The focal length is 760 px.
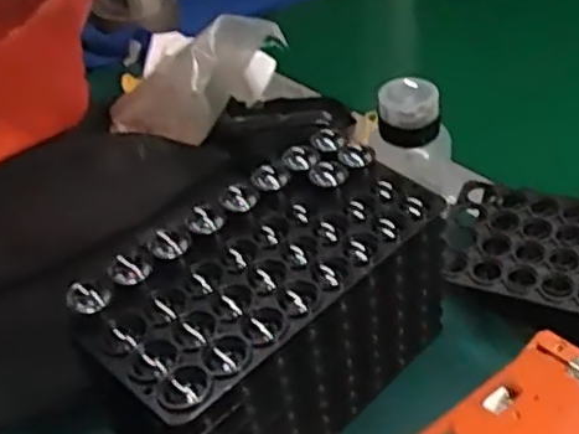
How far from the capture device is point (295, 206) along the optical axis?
45.3cm

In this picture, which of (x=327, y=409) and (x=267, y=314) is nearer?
(x=267, y=314)

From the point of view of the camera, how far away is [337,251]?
1.376ft

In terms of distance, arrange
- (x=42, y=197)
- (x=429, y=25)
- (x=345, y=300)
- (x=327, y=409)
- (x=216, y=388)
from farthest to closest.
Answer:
(x=429, y=25)
(x=42, y=197)
(x=327, y=409)
(x=345, y=300)
(x=216, y=388)

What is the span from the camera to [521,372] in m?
0.43

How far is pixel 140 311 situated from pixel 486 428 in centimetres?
18.6

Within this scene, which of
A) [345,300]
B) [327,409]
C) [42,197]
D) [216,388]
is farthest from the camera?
[42,197]

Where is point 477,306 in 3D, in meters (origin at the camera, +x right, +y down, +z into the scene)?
(0.128, 0.062, 0.505)

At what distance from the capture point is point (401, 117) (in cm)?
52.5

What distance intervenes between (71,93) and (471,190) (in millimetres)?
342

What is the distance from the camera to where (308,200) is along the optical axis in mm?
453

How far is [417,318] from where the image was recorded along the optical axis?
1.609 ft

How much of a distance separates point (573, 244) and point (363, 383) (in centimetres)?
16.8

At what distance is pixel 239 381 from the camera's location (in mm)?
374

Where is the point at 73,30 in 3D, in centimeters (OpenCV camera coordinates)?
(-15.9, -14.2, 61.4)

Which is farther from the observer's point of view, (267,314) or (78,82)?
(78,82)

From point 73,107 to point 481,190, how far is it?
13.82 inches

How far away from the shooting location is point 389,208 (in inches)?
17.38

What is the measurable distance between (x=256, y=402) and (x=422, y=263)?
0.13 metres

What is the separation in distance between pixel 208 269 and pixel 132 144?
0.763 ft

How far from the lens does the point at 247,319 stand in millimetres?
394

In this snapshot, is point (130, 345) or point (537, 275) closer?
point (130, 345)

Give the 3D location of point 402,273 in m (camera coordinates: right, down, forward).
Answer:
(0.066, 0.033, 0.439)
